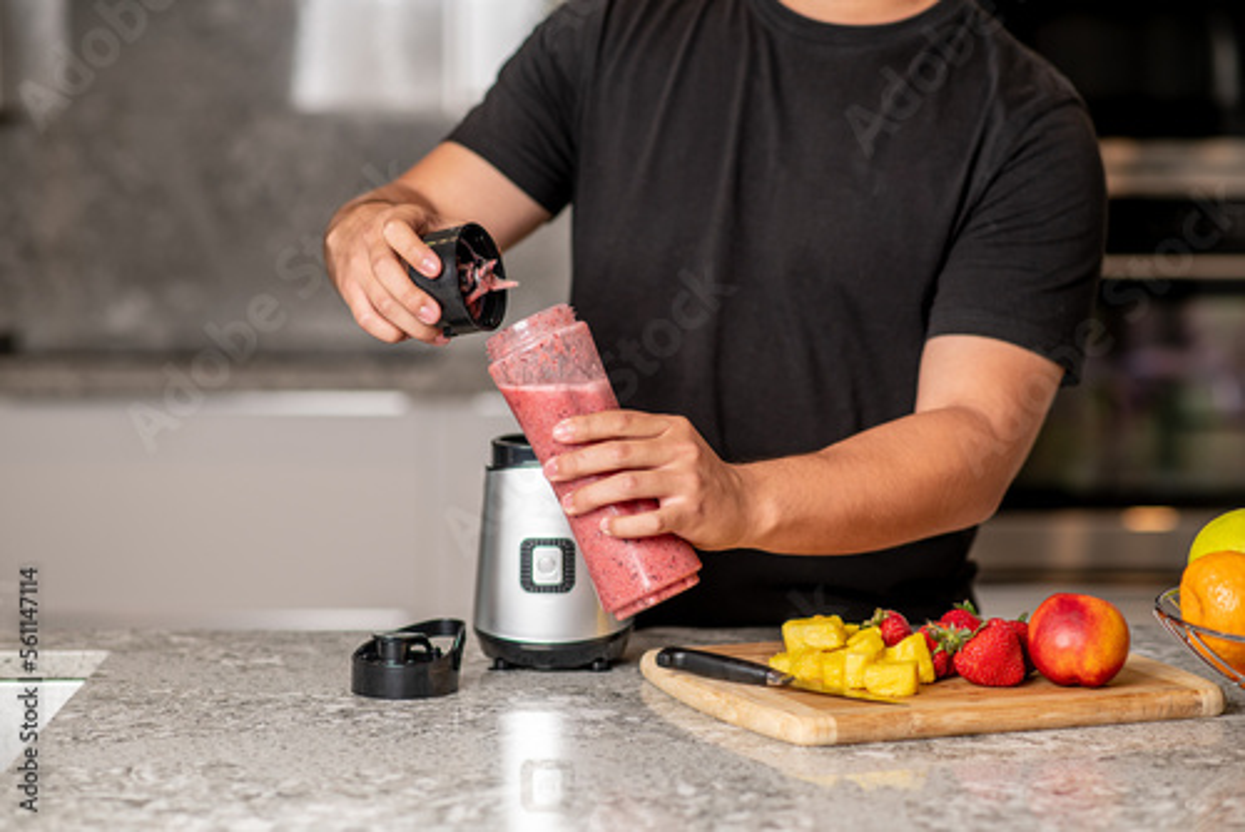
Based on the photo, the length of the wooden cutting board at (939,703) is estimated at 0.38 m.
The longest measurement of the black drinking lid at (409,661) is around 0.08 m.
